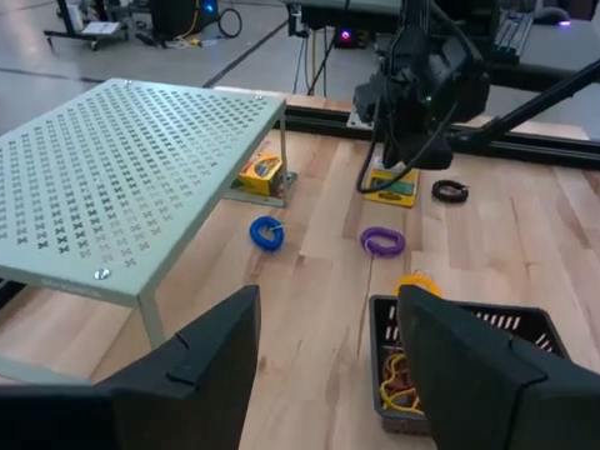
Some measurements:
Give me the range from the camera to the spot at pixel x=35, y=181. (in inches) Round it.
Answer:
13 in
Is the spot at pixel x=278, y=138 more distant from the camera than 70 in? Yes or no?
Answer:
No
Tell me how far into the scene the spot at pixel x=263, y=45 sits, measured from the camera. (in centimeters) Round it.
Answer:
415 cm
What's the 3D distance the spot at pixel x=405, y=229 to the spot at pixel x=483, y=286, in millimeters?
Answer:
122 mm
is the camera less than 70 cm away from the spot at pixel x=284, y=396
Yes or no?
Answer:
Yes
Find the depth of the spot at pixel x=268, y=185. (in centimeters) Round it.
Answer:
58 cm
